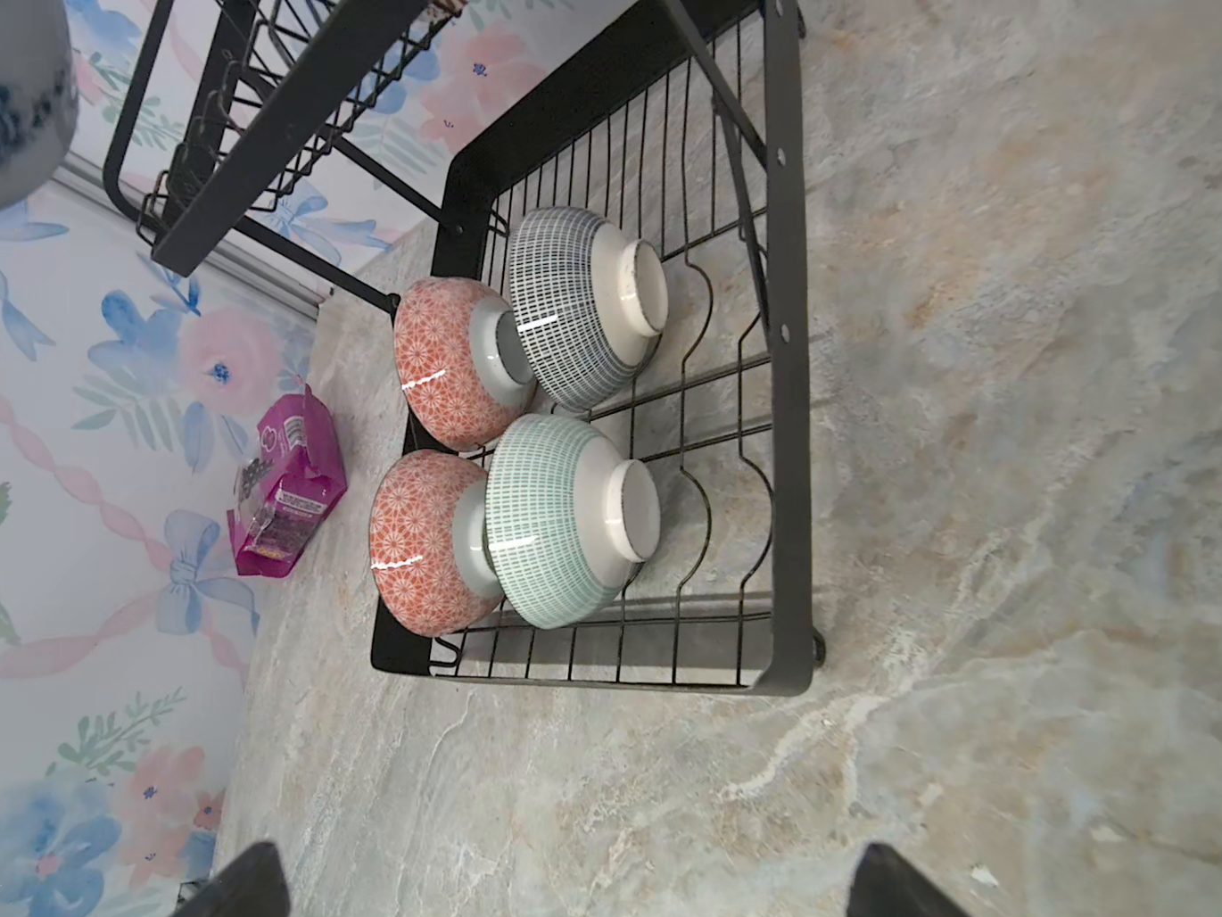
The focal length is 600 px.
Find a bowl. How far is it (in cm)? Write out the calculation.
Position in the image: (573, 503)
Edge pixels: (488, 521), (659, 521)
Span in the image = 659 - 488 = 171 px
Real span ≈ 9.0 cm
Distance from the camera = focal length * real span / span in the image = 600 * 9.0 / 171 = 31.6 cm
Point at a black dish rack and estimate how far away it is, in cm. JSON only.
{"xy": [633, 139], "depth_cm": 46.5}
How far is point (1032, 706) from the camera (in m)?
0.24
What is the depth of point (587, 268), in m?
0.33
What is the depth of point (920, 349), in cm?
29.7
